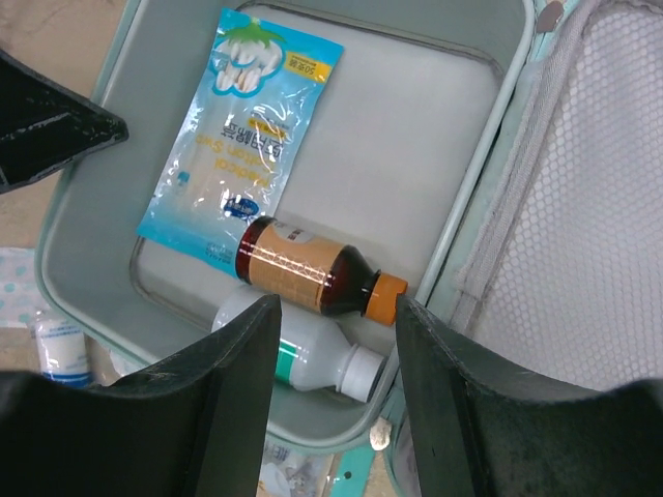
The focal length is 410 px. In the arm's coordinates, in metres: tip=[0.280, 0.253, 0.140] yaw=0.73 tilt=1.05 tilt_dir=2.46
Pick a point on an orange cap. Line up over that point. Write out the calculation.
Orange cap: pixel (380, 310)
Where the gripper would land: (375, 309)
Error right in the picture ≈ 0.003 m
Error up in the picture ≈ 0.000 m
Picture right, in the arm's axes = (cos(yaw), sin(yaw)) = (cos(0.73), sin(0.73)) = (0.745, 0.667)
Picture up, in the arm's axes = (-sin(yaw), cos(yaw)) = (-0.667, 0.745)
Move = error right · picture right + error up · picture up = 0.003 · (0.745, 0.667) + 0.000 · (-0.667, 0.745) = (0.002, 0.002) m
Target = tip + move = (0.280, 0.253) + (0.002, 0.002) = (0.282, 0.255) m
Distance to move = √(0.002² + 0.002²) = 0.003 m
Lined up to begin with (within 0.02 m)? 0.003 < 0.02, so yes
